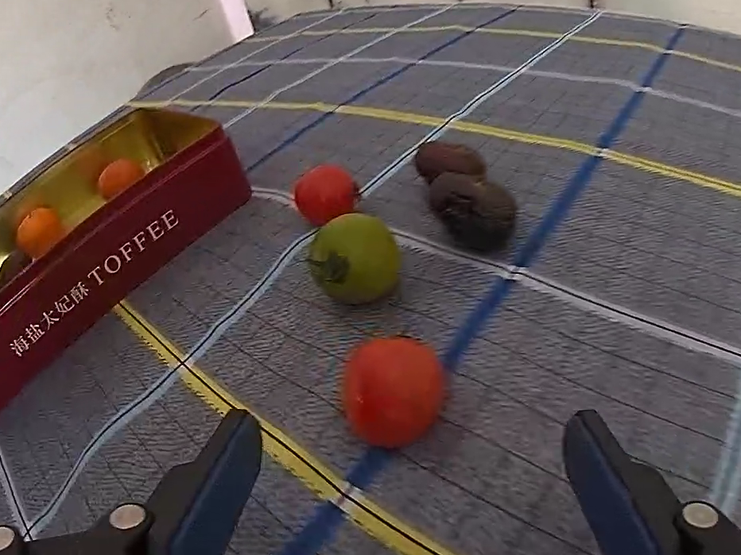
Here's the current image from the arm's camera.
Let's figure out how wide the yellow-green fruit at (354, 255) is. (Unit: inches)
Approximately 1.4 inches.

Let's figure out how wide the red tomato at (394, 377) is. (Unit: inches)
Approximately 1.2 inches.

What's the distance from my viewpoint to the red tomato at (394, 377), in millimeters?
Approximately 143 millimeters.

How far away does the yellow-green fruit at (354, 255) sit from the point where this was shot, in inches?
Approximately 7.2 inches.

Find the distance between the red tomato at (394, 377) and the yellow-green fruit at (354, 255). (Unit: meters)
Approximately 0.058 meters.

